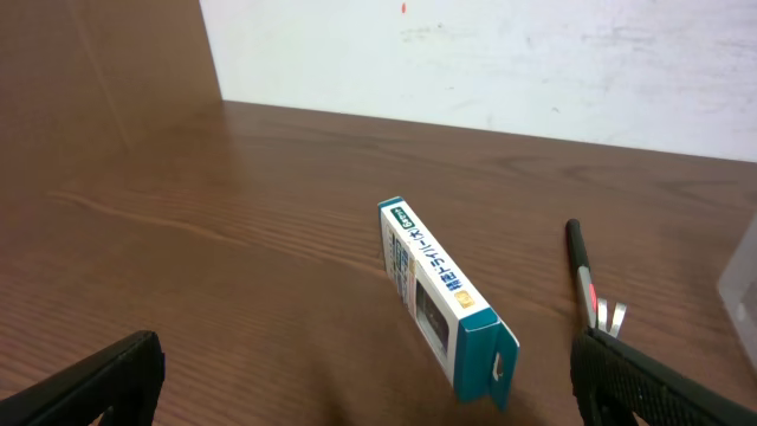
Operator: Ignoring left-right and up-down, how far ahead of the fingers along the approach axis is the box at (x=471, y=339)? Answer in a sentence.
Robot: In the pointing direction, the distance still to close between the jaws and the box at (x=471, y=339) is 9 cm.
Operator: left or right of the jaws: the box at (x=471, y=339)
Answer in a sentence.
Robot: For alignment with the box at (x=471, y=339), the direction of travel is right.
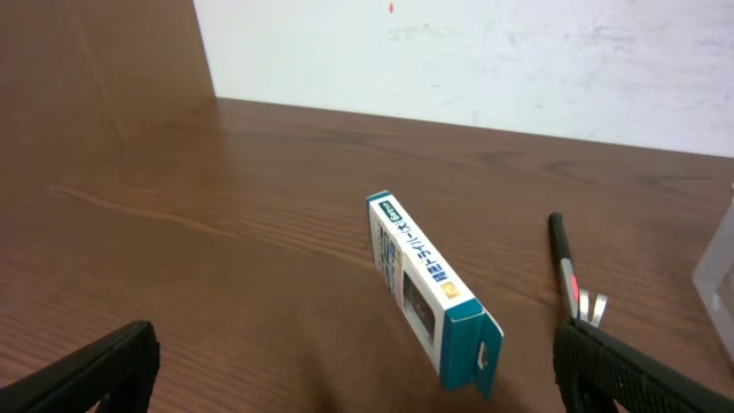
Operator: Ignoring left-right and up-down, how far ahead of the fingers along the approach axis is the box at (x=457, y=330)? Answer in a sentence.
Robot: In the pointing direction, the distance still to close between the jaws and the box at (x=457, y=330) is 9 cm.
Operator: left or right of the jaws: the box at (x=457, y=330)
Answer in a sentence.
Robot: For alignment with the box at (x=457, y=330), the direction of travel is right.
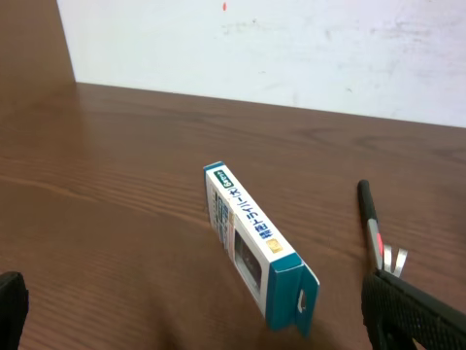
Operator: Ignoring left-right and up-down, how far ahead of the fingers along the approach axis is the box at (x=280, y=278)? Answer in a sentence.
Robot: In the pointing direction, the distance still to close between the jaws and the box at (x=280, y=278) is 9 cm.
Operator: left or right of the jaws: the box at (x=280, y=278)
Answer in a sentence.
Robot: For alignment with the box at (x=280, y=278), the direction of travel is right.
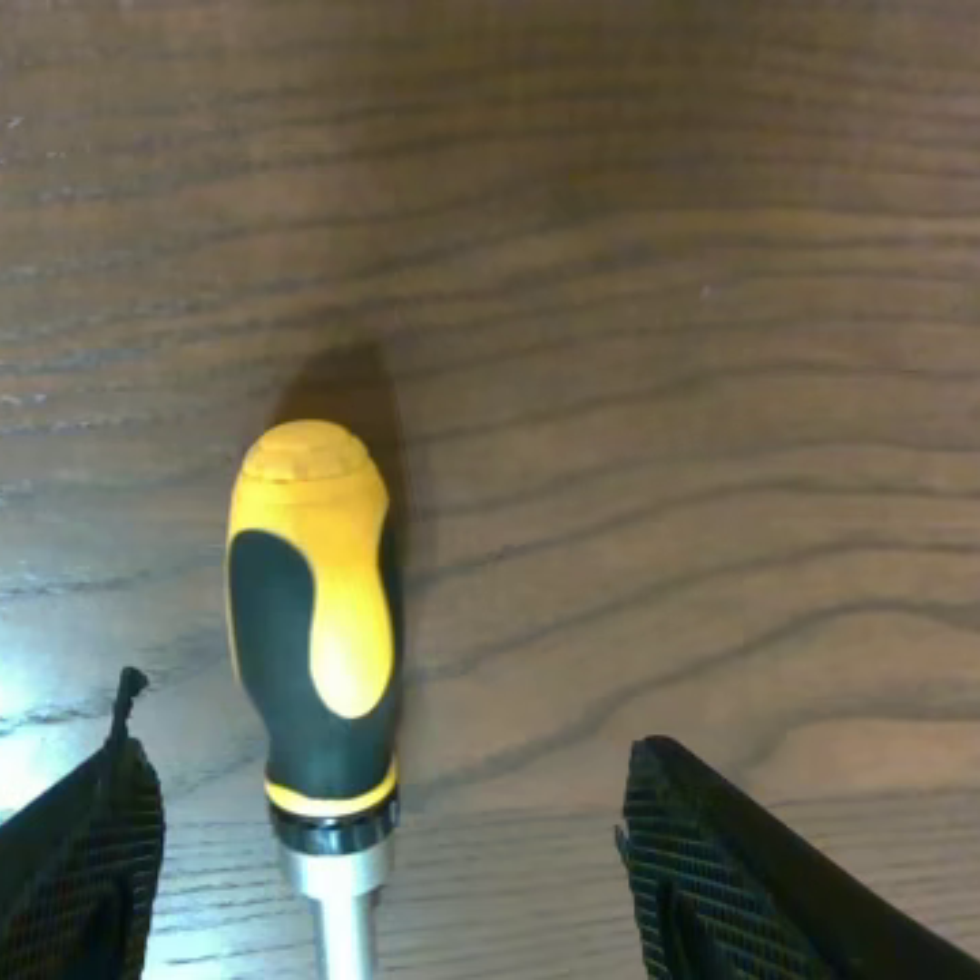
Operator: Ignoring left-right and up-down, how far ahead of the fingers along the approach axis is the yellow-and-black screwdriver at (x=314, y=583)? Answer in a sentence.
Robot: In the pointing direction, the distance still to close between the jaws and the yellow-and-black screwdriver at (x=314, y=583) is 5 cm.
Operator: left or right of the jaws: the yellow-and-black screwdriver at (x=314, y=583)
Answer in a sentence.
Robot: For alignment with the yellow-and-black screwdriver at (x=314, y=583), the direction of travel is left.
